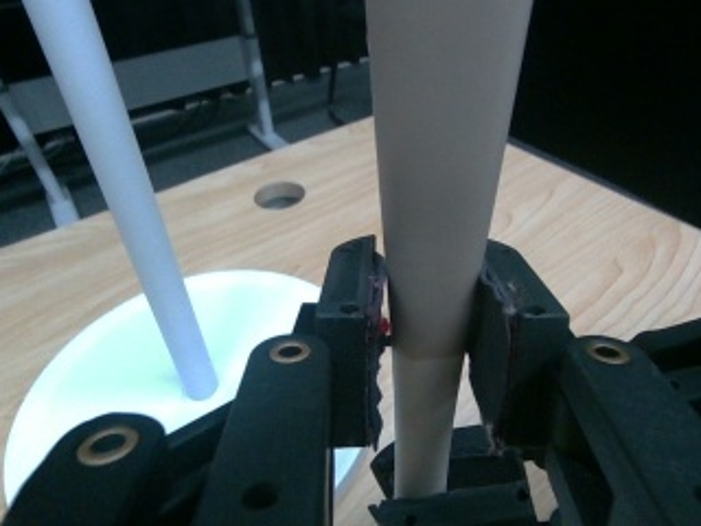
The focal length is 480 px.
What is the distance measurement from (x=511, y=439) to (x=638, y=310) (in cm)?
30.3

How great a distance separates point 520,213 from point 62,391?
0.371 metres

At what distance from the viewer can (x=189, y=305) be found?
248 millimetres

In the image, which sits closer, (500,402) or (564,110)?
(500,402)

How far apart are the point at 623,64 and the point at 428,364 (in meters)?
1.448

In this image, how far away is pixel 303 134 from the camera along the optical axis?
1.908 meters

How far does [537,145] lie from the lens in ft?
5.057

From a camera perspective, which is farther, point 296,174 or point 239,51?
point 239,51

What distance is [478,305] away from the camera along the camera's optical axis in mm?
86

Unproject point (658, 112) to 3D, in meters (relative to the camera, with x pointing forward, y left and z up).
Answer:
(1.198, -0.810, 0.395)

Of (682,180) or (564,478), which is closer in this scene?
(564,478)

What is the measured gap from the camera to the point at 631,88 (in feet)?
4.034

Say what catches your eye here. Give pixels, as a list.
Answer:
- tapered beige utensil handle [437, 198]

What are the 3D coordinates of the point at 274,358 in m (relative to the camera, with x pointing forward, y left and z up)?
(0.071, 0.011, -0.014)

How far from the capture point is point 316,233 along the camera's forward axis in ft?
1.369

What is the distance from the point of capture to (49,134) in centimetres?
184.9

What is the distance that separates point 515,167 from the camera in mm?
483
